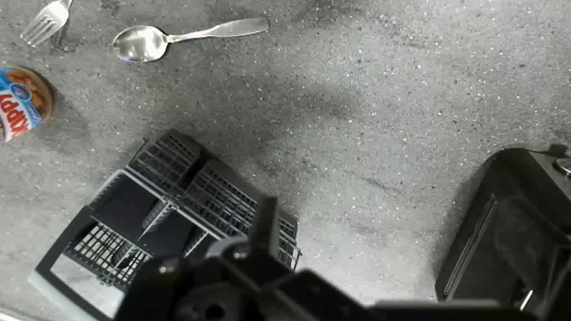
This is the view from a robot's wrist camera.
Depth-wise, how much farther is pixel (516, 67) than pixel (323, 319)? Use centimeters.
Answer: approx. 33.5 centimetres
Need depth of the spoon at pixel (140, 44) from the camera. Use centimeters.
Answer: approx. 46.0 centimetres
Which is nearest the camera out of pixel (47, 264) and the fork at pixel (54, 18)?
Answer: pixel (47, 264)
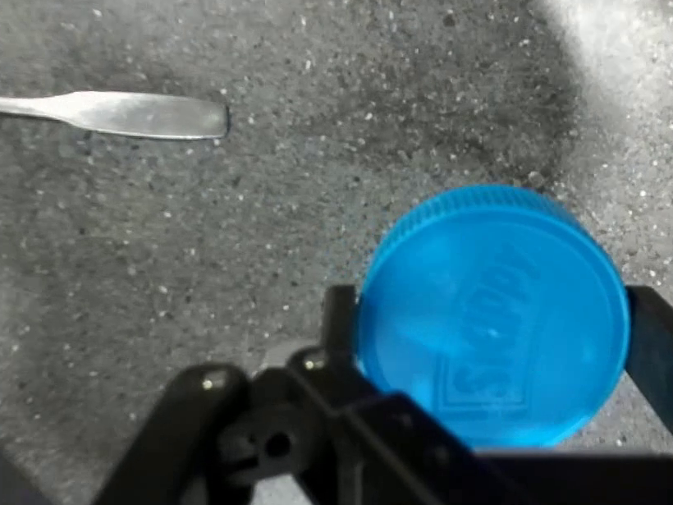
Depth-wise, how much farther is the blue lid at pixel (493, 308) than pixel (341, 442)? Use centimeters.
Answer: approx. 4.6 centimetres
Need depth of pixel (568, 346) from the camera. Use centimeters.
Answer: approx. 14.5 centimetres
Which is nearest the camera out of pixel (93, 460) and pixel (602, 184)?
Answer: pixel (602, 184)
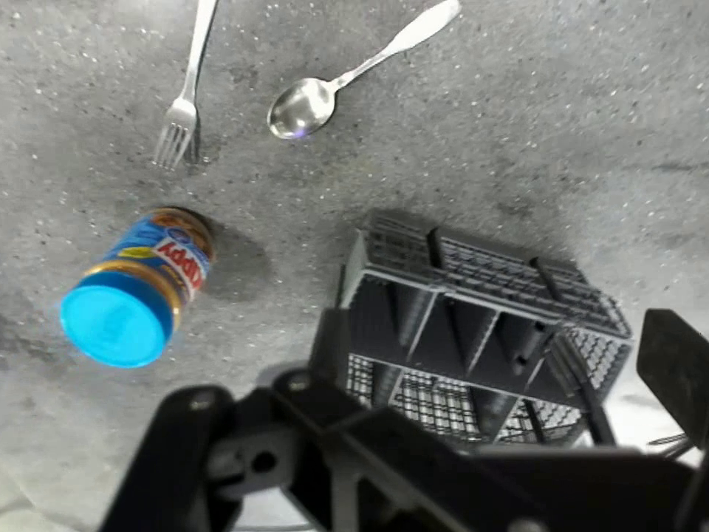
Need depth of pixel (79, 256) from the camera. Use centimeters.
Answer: approx. 51.7 centimetres
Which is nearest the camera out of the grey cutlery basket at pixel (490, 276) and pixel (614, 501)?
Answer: pixel (614, 501)
